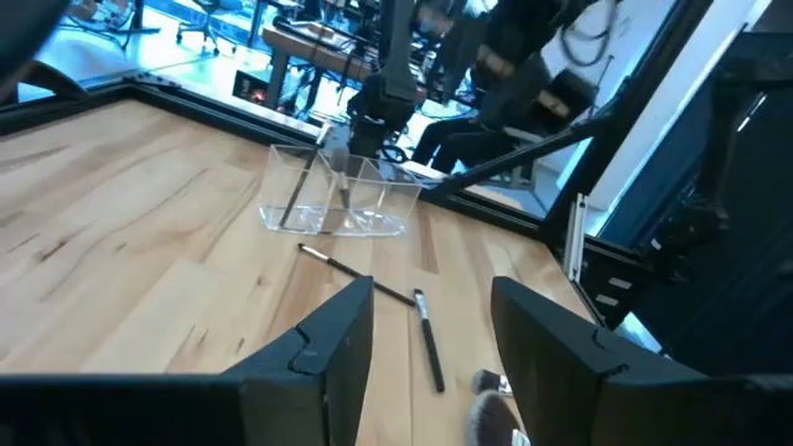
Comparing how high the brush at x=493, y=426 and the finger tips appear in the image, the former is lower.
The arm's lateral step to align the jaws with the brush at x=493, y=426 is 7 centimeters to the right.
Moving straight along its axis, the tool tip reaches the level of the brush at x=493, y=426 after 15 centimeters.
